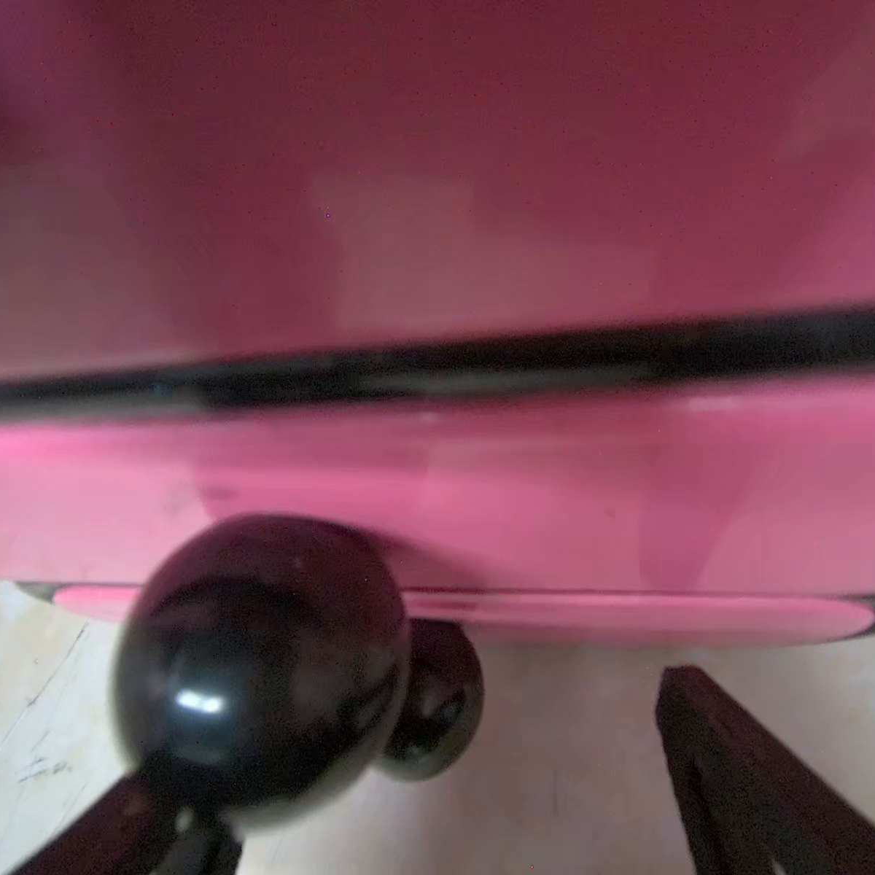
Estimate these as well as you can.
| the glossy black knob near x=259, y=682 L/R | left |
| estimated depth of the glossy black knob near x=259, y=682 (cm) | 5 |
